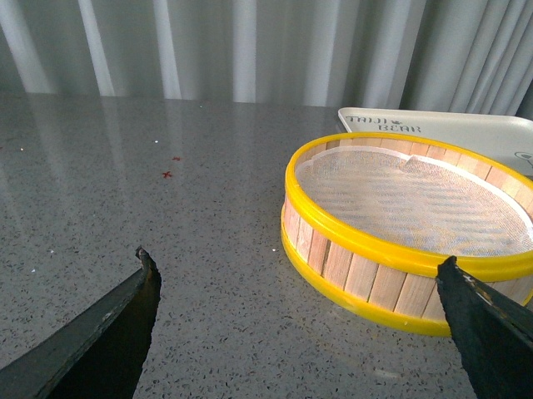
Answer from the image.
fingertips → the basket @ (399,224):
22 cm
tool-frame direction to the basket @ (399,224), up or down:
down
